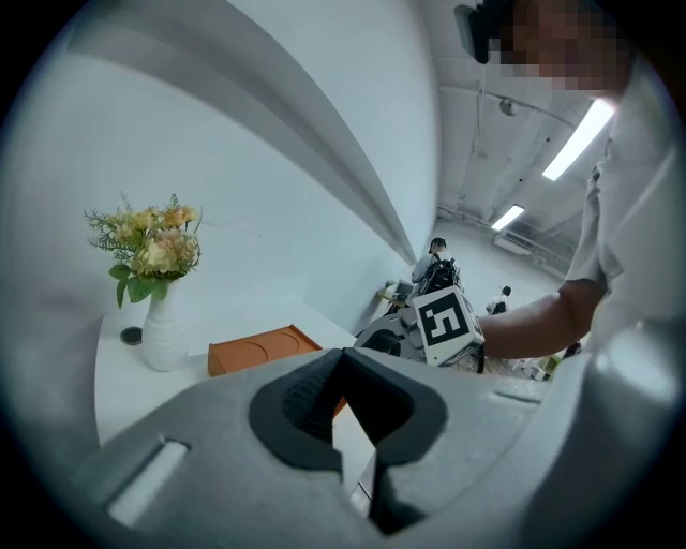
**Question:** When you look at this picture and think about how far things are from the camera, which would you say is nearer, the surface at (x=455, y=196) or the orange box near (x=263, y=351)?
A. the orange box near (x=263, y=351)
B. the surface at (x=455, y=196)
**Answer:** A

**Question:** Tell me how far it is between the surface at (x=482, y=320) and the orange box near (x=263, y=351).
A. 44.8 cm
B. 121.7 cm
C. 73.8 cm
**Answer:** A

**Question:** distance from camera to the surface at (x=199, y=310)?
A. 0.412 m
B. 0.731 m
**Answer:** A

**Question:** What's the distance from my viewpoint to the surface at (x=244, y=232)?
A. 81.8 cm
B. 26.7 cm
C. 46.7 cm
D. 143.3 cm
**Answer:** C

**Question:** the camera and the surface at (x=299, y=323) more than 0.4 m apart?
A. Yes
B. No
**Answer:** A

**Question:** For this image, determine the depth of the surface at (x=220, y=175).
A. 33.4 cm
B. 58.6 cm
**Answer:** A

